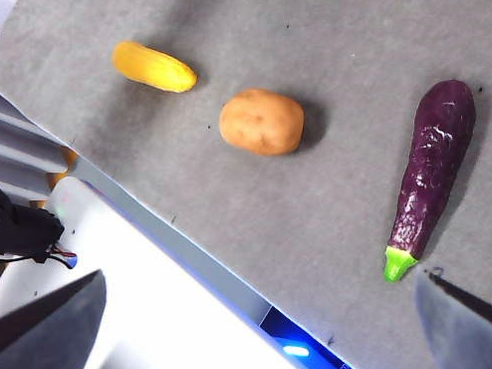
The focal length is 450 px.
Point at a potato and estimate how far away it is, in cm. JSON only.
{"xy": [260, 121], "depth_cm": 41.2}
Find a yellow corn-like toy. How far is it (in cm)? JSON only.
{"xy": [140, 63], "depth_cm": 53.4}
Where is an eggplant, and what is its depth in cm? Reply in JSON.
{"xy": [445, 113], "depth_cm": 35.0}
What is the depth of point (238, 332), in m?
0.433
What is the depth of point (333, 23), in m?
0.465
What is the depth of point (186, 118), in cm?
53.0
